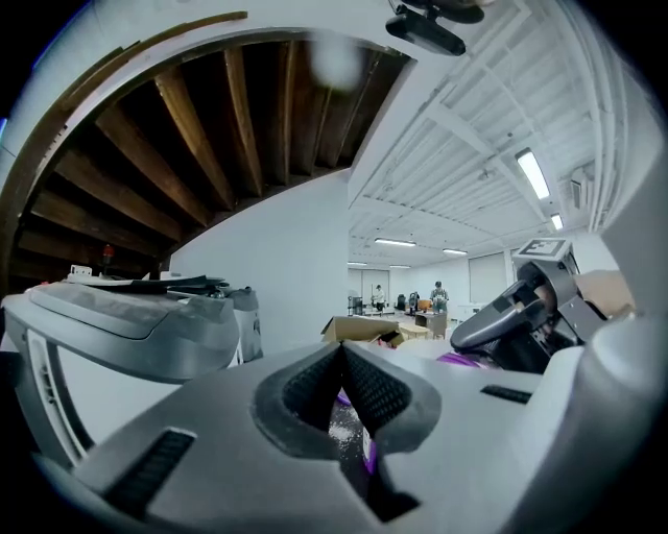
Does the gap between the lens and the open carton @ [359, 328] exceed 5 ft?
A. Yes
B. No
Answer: B
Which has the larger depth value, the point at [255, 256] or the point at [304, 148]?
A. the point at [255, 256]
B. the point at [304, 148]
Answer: A
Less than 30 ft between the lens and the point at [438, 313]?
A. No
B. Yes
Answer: B
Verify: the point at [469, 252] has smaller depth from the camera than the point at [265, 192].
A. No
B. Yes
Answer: A
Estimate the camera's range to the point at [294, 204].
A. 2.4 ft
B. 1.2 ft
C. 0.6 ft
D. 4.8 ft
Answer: D
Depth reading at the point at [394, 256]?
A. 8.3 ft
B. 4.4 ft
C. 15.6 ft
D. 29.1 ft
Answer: C
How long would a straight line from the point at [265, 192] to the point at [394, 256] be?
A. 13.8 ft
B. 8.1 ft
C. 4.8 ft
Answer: A
